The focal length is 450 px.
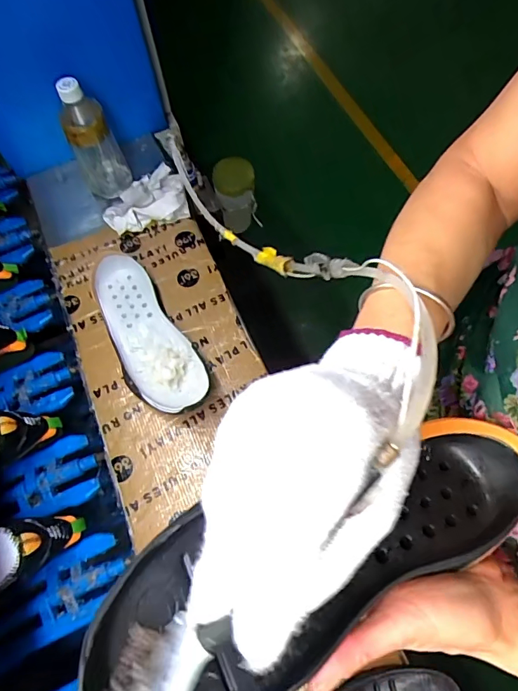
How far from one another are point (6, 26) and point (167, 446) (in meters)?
0.703

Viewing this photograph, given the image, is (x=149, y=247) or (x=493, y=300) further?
(x=149, y=247)

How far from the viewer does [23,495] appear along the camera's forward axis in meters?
0.610

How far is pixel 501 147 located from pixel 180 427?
0.469m

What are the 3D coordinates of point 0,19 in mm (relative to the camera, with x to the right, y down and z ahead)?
(-397, -500, 695)

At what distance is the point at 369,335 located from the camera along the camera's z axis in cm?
25.5

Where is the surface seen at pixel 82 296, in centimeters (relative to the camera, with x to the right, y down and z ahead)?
(-26.7, -7.3, 68.4)

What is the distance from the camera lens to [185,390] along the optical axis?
583 mm

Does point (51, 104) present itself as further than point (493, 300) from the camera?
Yes

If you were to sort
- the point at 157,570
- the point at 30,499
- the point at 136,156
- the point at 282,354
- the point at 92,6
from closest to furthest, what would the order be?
the point at 157,570, the point at 30,499, the point at 92,6, the point at 136,156, the point at 282,354

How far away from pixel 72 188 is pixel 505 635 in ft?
2.774

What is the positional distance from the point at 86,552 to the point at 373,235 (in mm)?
1817

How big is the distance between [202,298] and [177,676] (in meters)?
0.536

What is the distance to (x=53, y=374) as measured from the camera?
0.670m

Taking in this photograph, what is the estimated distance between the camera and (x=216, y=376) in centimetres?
61.8

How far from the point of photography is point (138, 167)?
0.809 meters

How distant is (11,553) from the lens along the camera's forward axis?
1.642ft

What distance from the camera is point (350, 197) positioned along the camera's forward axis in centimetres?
200.8

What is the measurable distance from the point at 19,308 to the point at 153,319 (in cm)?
24.6

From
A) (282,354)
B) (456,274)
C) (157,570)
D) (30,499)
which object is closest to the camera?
(157,570)

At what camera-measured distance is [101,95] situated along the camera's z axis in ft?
2.887

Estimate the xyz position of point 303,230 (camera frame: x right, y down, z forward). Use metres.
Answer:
(0.190, -0.496, 1.950)

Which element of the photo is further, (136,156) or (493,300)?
(136,156)
